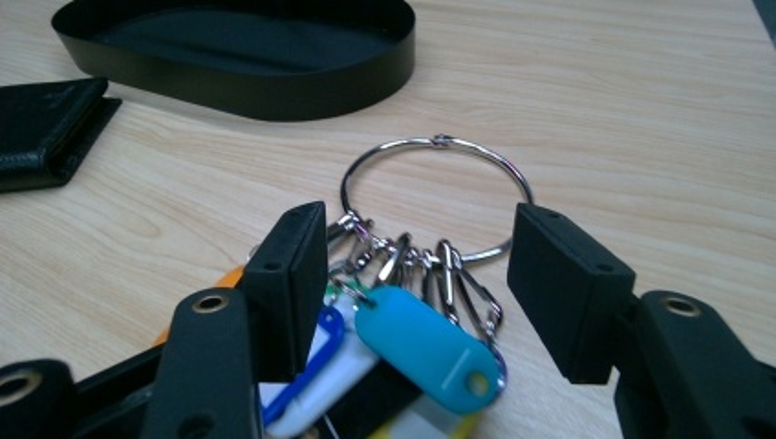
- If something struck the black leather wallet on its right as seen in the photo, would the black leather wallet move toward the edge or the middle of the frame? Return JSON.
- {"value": "the edge"}
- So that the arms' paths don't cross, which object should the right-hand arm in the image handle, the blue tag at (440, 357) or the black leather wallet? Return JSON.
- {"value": "the blue tag"}
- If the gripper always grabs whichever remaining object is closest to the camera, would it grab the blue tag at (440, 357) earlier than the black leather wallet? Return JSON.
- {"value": "yes"}
